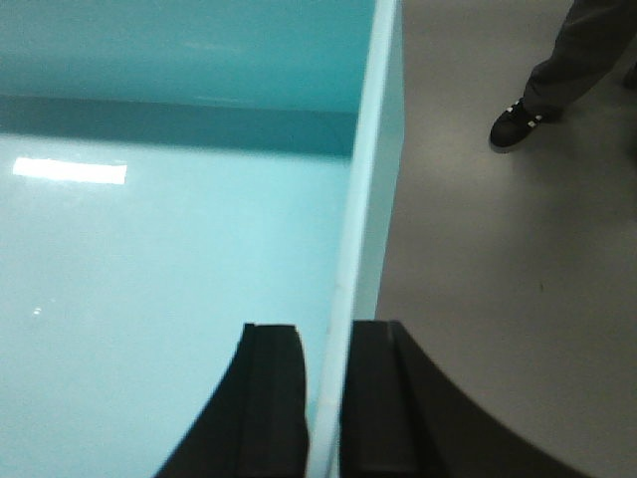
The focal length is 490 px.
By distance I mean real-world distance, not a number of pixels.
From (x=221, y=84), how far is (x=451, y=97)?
1.510m

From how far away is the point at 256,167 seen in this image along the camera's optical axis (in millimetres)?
214

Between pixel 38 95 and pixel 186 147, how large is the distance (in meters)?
0.102

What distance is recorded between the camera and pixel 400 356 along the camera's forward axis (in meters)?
0.098

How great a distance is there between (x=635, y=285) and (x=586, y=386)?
0.819 feet

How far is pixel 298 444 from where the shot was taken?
0.081m

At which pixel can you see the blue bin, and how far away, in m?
(179, 279), 0.208 m

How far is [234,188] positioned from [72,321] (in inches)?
3.52

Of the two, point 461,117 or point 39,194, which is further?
point 461,117

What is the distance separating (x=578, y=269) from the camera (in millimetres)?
1223

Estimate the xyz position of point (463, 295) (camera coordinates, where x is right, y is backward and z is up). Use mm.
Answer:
(353, -1194, -170)

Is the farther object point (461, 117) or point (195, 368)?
point (461, 117)

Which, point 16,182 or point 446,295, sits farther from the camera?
point 446,295

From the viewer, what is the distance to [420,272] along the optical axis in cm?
126.8

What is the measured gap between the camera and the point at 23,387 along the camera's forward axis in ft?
0.687

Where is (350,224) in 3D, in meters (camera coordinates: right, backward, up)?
(0.008, -0.118, 0.000)

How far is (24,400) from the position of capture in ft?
0.683

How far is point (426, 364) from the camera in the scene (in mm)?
94
